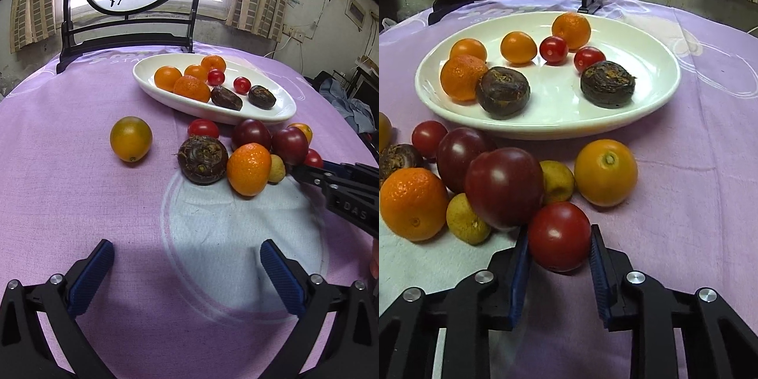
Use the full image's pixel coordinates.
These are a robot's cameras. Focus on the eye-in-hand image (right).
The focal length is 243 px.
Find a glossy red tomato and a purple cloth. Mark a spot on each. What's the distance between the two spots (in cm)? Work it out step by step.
Glossy red tomato: at (559, 237), depth ≈ 10.1 cm
Purple cloth: at (736, 178), depth ≈ 15.2 cm
Offset in the image plane ≈ 13.8 cm
Depth offset = 15.2 - 10.1 = 5.1 cm
Straight-line distance = sqrt(offset in the image plane^2 + depth offset^2) = sqrt(13.8^2 + 5.1^2) = 14.7 cm
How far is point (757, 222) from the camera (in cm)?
12.8
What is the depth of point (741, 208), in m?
0.136
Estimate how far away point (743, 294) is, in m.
0.100
